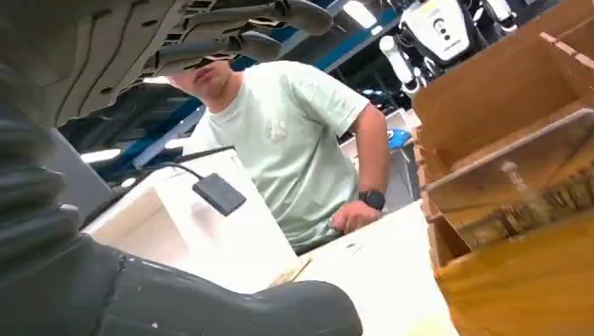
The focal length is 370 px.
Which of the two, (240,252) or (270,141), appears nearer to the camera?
(240,252)

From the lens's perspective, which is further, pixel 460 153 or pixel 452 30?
pixel 452 30

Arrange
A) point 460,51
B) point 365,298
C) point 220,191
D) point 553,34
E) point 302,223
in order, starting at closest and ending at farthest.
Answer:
1. point 553,34
2. point 365,298
3. point 220,191
4. point 302,223
5. point 460,51

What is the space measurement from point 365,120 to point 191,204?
50.3 cm

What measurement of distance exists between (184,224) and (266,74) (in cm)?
56.9

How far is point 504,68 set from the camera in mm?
248

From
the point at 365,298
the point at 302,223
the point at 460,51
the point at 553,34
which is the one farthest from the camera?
the point at 460,51

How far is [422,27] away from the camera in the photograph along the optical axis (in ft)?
7.067

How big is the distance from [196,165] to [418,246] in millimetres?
401

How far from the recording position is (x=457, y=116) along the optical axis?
10.46 inches

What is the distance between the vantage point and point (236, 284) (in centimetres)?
59.4

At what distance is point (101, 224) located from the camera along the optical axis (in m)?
0.649

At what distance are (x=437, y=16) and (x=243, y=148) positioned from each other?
5.539ft

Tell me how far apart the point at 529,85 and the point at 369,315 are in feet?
0.736

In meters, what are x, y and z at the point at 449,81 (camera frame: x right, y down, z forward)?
(0.113, -0.064, 0.260)

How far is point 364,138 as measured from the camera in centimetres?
91.2

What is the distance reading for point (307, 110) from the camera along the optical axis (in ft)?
3.239

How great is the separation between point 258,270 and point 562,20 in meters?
0.555

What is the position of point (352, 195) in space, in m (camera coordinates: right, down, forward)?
(0.162, 0.079, 1.042)

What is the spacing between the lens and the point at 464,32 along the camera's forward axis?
2.035 meters

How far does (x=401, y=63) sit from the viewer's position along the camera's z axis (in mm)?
2322

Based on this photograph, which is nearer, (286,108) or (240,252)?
(240,252)

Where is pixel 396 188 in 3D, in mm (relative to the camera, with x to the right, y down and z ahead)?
(945, 196, 3379)
